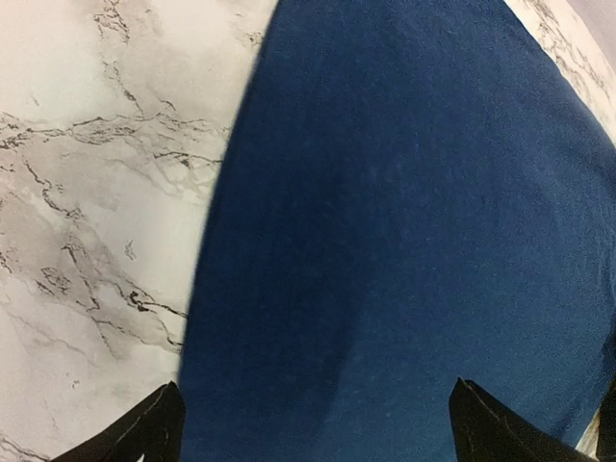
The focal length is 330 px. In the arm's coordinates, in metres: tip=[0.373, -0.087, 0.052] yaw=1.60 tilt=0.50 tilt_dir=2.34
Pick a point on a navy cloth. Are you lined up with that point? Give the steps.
Navy cloth: pixel (409, 231)
Spot straight below the gripper: (278, 350)
Error right in the picture ≈ 0.066 m
Error up in the picture ≈ 0.048 m
Picture right, in the arm's axes = (cos(yaw), sin(yaw)) = (cos(1.60), sin(1.60)) = (-0.029, 1.000)
Picture up, in the arm's axes = (-sin(yaw), cos(yaw)) = (-1.000, -0.029)
Move = error right · picture right + error up · picture up = 0.066 · (-0.029, 1.000) + 0.048 · (-1.000, -0.029) = (-0.050, 0.065) m
Goal = tip + move = (0.373, -0.087) + (-0.050, 0.065) = (0.323, -0.022) m
Distance to move = √((-0.050)² + 0.065²) = 0.082 m
Lined up (within 0.02 m)? 0.082 ≥ 0.02, so no
